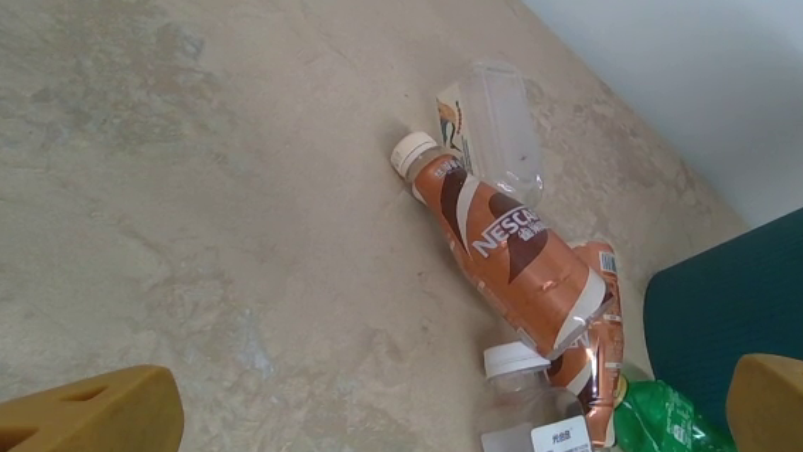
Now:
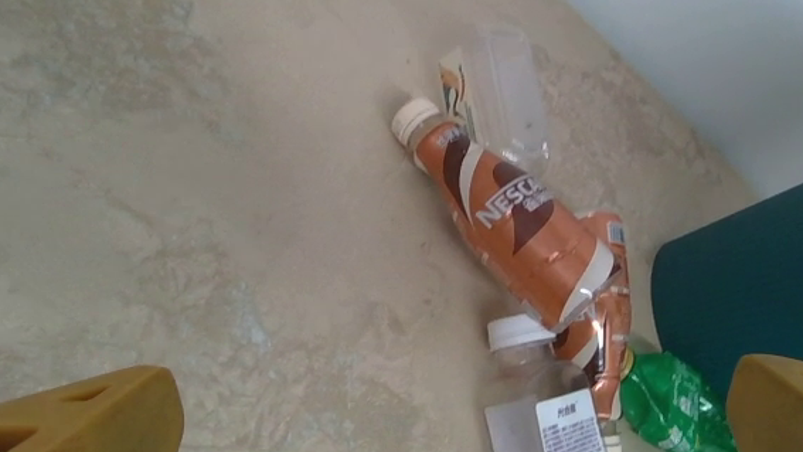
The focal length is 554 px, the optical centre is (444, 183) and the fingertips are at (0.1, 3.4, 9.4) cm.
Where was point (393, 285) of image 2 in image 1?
[391, 313]
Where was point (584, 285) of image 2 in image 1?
[577, 312]
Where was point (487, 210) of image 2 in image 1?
[484, 240]
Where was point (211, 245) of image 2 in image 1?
[217, 273]
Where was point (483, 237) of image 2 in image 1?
[479, 265]
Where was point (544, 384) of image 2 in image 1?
[539, 411]
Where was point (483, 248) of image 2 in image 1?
[479, 277]
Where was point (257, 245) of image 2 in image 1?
[261, 273]
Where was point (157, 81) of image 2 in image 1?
[169, 115]
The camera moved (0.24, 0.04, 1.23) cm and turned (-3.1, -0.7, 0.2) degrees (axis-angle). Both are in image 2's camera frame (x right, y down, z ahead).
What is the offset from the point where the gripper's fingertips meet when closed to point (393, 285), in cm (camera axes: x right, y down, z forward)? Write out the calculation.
Same point in image 1: (391, 313)
Lens distortion: small
Corrected for the turn = (391, 313) rotated by (3.1, 0.7, -0.2) degrees = (399, 282)
Disparity in x = 399 - 393 = 6 px, too small to triangulate
Depth ~ 32.3 cm
Right of the camera = (x - centre x) * depth / focal length = (393 - 444) * 32.3 / 554 = -3.0 cm
Down from the camera = (y - centre y) * depth / focal length = (285 - 183) * 32.3 / 554 = 5.9 cm
Offset = (right, down, depth) - fingertips = (-3.0, 5.9, 32.3) - (0.1, 3.4, 9.4) = (-3.1, 2.5, 22.9) cm
Would the fingertips close on that exact spot? no
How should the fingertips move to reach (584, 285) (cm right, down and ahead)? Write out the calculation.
Same point in image 1: (577, 312)
Lens distortion: small
Corrected for the turn = (577, 312) rotated by (3.1, 0.7, -0.2) degrees = (583, 281)
Disparity in y = 281 - 285 = -4 px, too small to triangulate
Depth ~ 28.9 cm
Right of the camera = (x - centre x) * depth / focal length = (584 - 444) * 28.9 / 554 = 7.3 cm
Down from the camera = (y - centre y) * depth / focal length = (285 - 183) * 28.9 / 554 = 5.3 cm
Offset = (right, down, depth) - fingertips = (7.3, 5.3, 28.9) - (0.1, 3.4, 9.4) = (7.2, 1.9, 19.5) cm
Would the fingertips close on that exact spot? no
